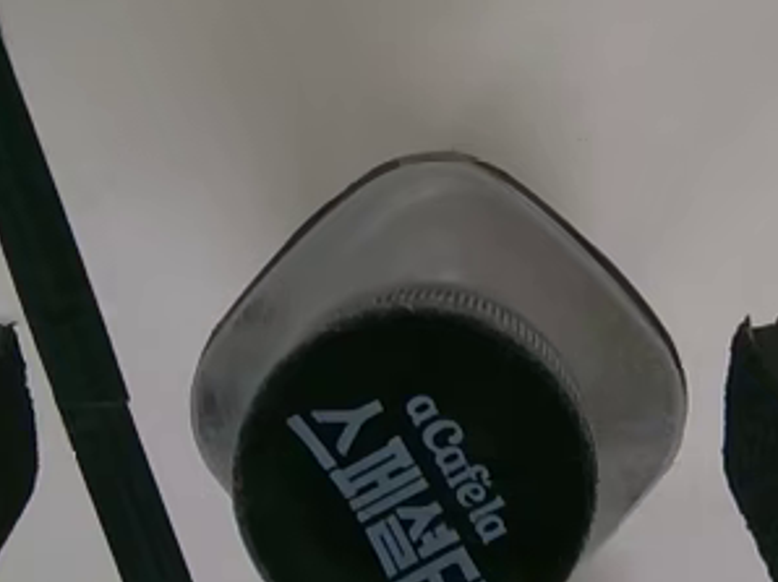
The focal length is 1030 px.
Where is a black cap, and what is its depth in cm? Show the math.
Location: (413, 481)
Edge pixels: (256, 562), (573, 404)
Apparent size = sqrt((573 - 256)^2 + (562 - 404)^2) = 354 px
True size: about 3.8 cm
Depth = focal length * true size / apparent size = 1030 * 3.8 / 354 = 11.1 cm
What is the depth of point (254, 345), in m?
0.144
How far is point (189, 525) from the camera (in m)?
0.279
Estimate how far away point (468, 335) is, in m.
0.108
